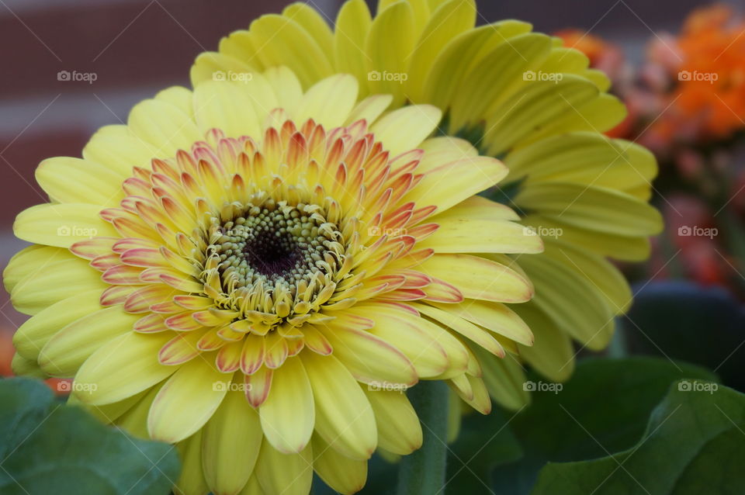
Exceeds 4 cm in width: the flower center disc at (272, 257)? No
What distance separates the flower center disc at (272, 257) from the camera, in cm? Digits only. 24.6
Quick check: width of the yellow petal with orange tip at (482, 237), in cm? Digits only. 0.6
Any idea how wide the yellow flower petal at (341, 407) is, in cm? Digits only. 0.9
